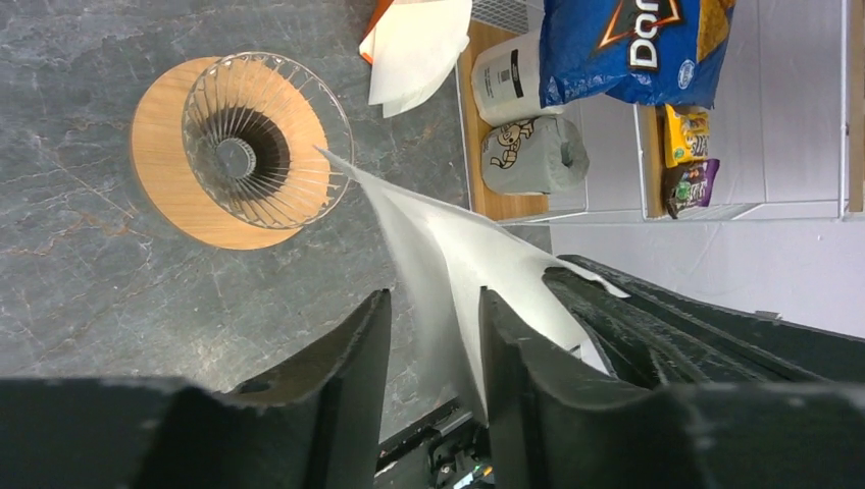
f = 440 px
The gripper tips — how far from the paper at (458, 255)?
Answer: 17 millimeters
